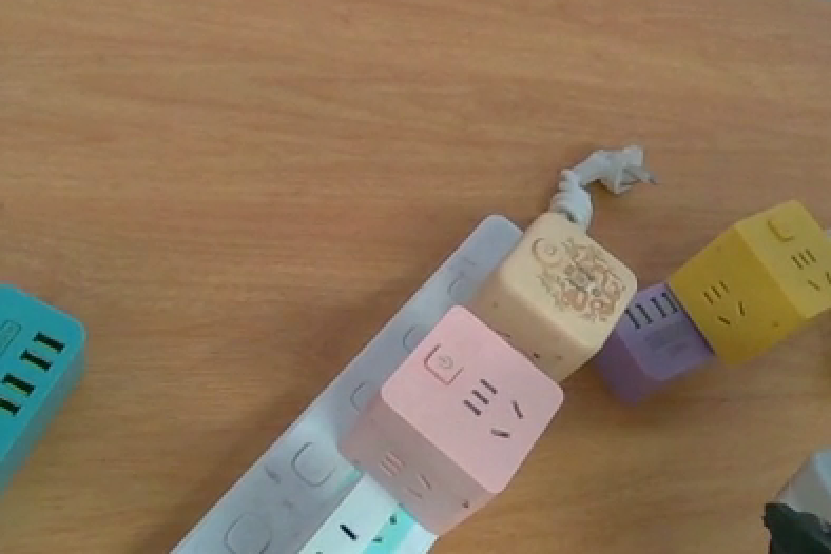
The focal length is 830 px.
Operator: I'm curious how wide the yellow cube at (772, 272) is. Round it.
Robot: 8 centimeters
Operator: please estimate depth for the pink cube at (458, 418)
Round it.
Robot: 31 centimeters
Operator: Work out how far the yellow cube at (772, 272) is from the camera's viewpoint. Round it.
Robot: 40 centimeters
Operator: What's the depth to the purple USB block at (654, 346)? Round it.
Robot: 44 centimeters
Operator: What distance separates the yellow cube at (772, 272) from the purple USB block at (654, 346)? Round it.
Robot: 7 centimeters
